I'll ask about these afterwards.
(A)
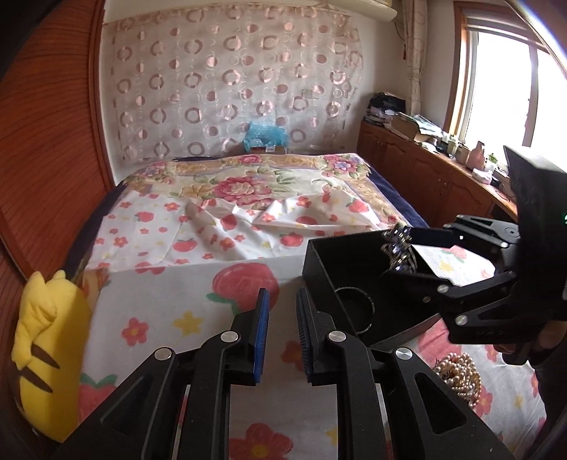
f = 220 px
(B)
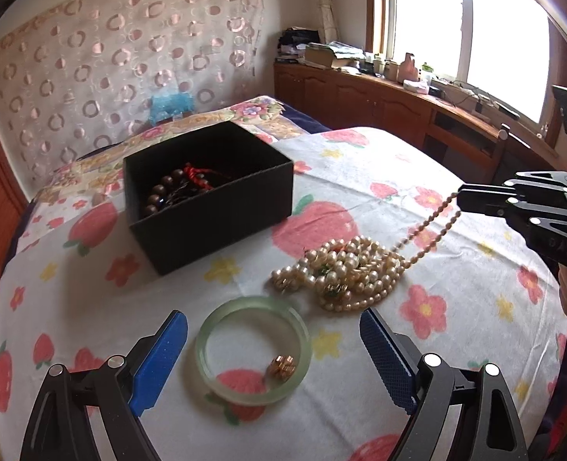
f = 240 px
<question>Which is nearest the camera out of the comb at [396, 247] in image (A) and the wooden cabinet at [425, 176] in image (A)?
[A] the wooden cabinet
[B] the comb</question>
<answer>[B]</answer>
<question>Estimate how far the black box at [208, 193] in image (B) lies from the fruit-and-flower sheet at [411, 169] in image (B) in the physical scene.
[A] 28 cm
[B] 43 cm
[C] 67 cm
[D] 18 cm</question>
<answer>[A]</answer>
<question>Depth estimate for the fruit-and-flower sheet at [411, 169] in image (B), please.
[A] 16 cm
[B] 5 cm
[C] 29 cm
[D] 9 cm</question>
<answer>[C]</answer>
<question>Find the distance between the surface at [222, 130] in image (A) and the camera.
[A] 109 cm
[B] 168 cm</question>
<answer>[B]</answer>
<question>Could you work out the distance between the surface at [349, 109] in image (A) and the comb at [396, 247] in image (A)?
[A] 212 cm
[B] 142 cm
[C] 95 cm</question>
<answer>[A]</answer>
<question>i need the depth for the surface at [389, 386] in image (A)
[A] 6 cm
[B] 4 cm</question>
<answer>[A]</answer>
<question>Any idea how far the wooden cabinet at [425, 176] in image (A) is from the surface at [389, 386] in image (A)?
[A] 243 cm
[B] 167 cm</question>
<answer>[B]</answer>
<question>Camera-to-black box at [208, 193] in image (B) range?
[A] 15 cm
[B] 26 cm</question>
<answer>[A]</answer>
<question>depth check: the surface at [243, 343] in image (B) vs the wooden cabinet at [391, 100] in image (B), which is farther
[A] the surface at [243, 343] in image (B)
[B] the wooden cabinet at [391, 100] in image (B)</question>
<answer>[B]</answer>
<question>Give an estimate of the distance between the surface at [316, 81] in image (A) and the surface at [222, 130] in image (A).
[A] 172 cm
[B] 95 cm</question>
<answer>[B]</answer>
